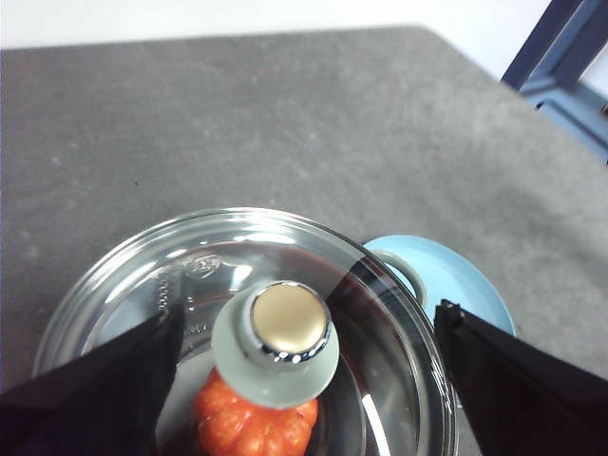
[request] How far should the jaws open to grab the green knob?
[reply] 6.4 centimetres
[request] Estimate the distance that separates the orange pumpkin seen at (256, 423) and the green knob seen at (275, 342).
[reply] 7.1 centimetres
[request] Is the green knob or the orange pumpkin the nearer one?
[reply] the green knob
